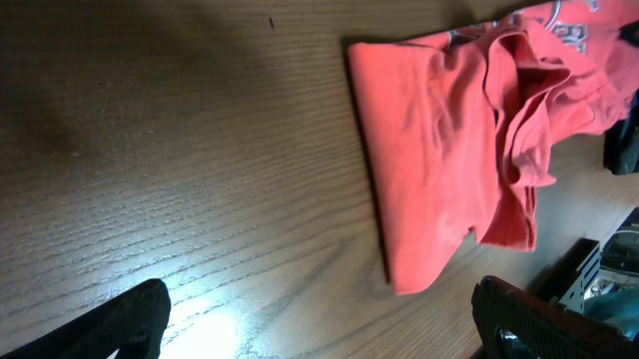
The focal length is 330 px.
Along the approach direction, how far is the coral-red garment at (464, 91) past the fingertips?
About 17.9 centimetres
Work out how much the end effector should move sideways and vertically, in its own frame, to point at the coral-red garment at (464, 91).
10.9 centimetres to the right; 2.5 centimetres up
